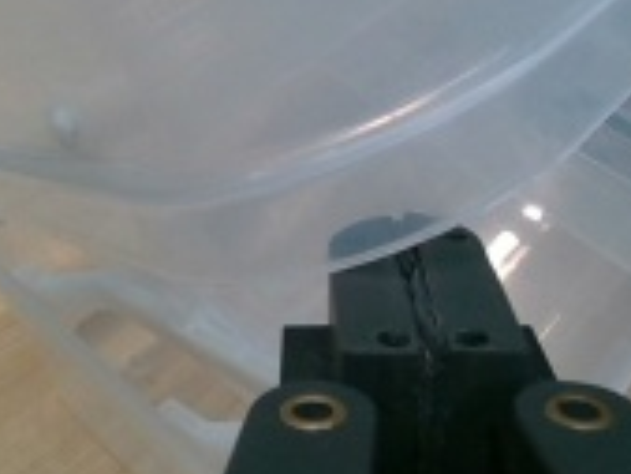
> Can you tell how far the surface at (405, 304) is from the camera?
9.3 cm
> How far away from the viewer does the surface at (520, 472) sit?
7.0 cm
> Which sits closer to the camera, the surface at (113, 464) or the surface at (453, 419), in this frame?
the surface at (453, 419)
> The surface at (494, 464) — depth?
8.0 cm
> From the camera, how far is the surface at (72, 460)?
27.4 cm
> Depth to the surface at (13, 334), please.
30.2 cm
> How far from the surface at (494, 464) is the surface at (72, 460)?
22.5 cm
